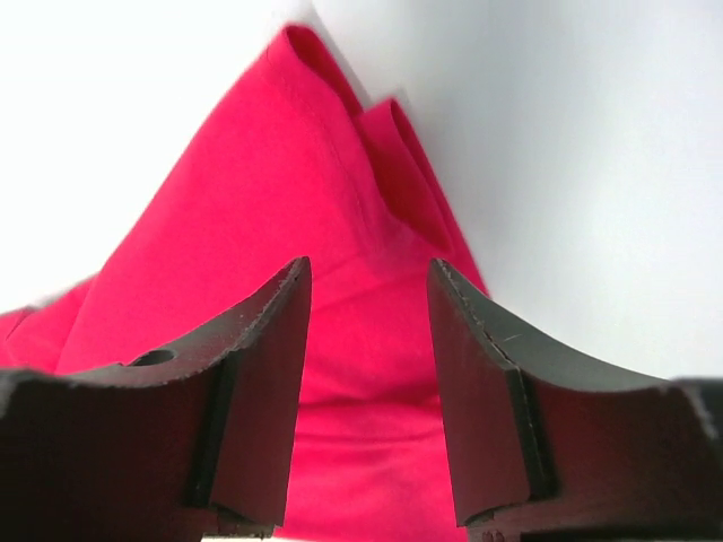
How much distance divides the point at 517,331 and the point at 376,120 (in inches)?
4.81

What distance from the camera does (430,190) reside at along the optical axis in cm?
18.3

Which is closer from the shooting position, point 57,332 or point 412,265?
point 412,265

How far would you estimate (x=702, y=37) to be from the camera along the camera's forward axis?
14.8 centimetres

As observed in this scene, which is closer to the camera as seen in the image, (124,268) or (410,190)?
(410,190)

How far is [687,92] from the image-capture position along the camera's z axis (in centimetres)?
15.3

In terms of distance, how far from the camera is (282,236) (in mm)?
211

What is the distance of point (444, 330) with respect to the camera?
0.387 feet

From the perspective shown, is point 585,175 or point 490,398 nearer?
point 490,398

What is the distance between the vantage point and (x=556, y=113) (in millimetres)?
170

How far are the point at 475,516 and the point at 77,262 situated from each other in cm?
33.7

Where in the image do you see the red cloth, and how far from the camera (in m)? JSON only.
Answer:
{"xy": [260, 203], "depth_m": 0.211}

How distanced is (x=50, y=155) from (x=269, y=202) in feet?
0.699

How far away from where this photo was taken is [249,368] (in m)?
0.081

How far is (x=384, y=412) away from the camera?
215 mm

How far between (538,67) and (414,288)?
0.343 feet

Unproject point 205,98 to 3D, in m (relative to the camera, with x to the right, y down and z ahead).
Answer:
(-0.092, -0.093, 0.237)

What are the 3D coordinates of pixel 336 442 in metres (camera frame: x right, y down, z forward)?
(-0.018, 0.097, 0.233)
